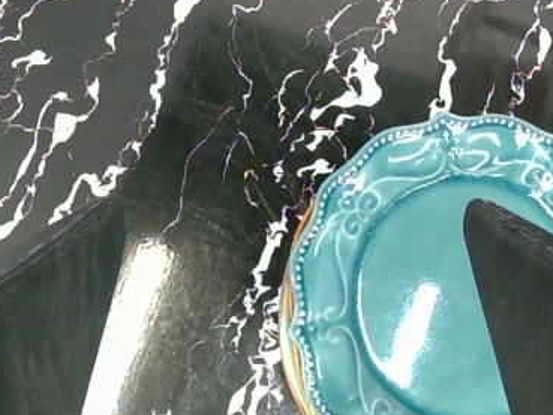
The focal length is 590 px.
### how much do we shift the wrist sideways to center the fingers on the pale teal flower plate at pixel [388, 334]
Right 4.6 cm.

### How far forward is the pale teal flower plate, measured from the fingertips along where the gripper points?
4.4 cm.

